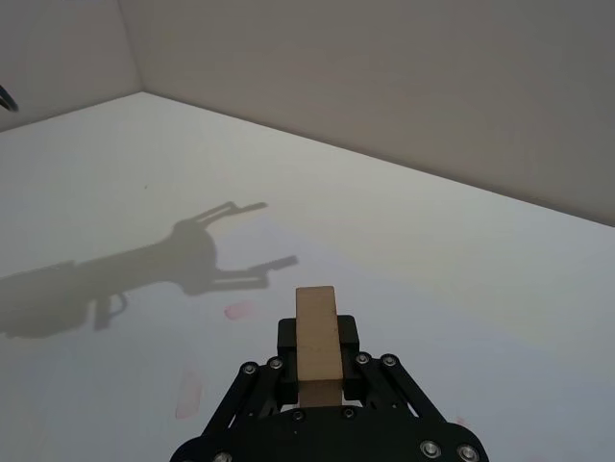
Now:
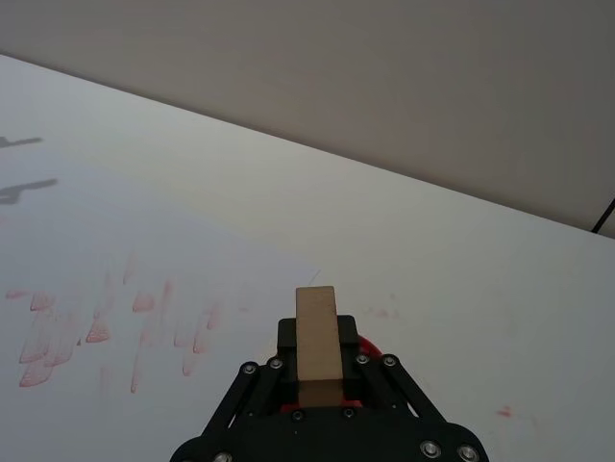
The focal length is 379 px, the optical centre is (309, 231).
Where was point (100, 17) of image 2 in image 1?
[304, 76]
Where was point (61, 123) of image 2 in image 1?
[273, 190]
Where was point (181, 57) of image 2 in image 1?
[389, 114]
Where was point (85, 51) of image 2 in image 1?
[281, 107]
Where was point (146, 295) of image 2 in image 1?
hidden
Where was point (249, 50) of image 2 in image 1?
[481, 108]
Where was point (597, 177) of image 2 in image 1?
out of view
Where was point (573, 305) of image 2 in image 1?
out of view
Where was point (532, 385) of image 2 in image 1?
out of view
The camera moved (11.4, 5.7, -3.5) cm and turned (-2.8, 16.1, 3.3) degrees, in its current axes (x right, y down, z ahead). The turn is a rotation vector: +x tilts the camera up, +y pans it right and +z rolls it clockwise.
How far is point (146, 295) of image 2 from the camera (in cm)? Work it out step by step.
In image 1: hidden, so can't triangulate
Depth ≈ 24.2 cm
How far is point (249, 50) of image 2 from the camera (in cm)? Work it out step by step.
In image 1: (481, 108)
Lens distortion: small
With the camera's turn undone = (481, 108) rotated by (2.8, -16.1, -3.3) degrees = (359, 91)
Shift in x = 359 - 249 = 110 px
Pixels from centre = 359 - 309 = 50 px
Depth = (focal length * move right - pixels from centre * move ahead) / shift = (379 * 11.4 - 50 * (-3.5)) / 110 = (4320.6 - (-175)) / 110 = 4495.6 / 110 = 40.9 cm
